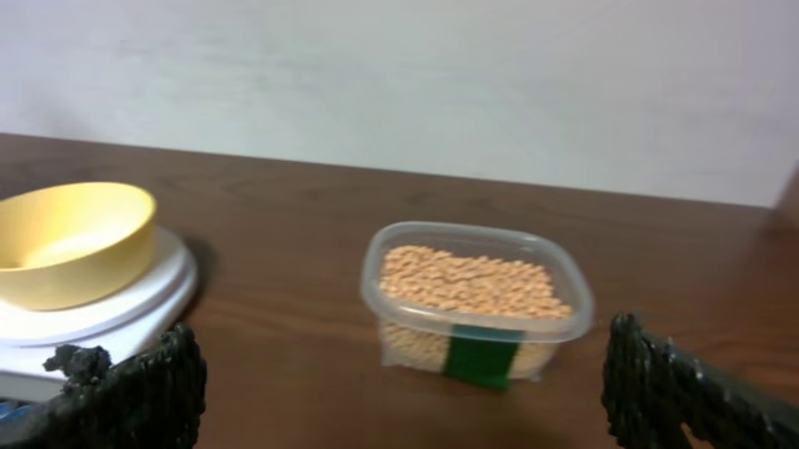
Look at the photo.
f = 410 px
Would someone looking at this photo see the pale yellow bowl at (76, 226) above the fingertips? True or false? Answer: True
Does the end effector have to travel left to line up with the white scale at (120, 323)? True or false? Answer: True
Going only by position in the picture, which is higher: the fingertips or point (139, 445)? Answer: The fingertips
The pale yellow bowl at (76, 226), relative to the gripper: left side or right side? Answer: left
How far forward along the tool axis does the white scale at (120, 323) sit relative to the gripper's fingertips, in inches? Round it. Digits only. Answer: 6
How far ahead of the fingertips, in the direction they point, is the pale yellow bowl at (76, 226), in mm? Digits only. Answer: 228
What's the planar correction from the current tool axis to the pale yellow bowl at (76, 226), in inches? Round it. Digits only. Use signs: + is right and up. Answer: [-11, -3]
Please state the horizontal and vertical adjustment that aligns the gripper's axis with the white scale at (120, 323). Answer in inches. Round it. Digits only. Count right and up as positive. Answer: [-8, -4]
